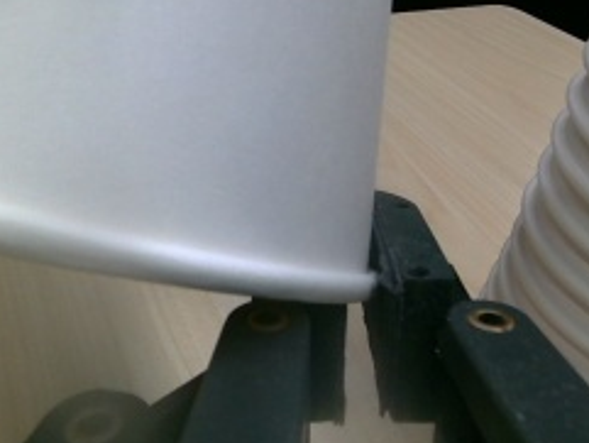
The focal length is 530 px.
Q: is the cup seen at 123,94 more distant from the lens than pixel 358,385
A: No.
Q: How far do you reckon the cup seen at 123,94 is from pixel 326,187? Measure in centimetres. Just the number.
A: 3.1
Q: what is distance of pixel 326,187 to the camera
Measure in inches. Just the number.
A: 3.1
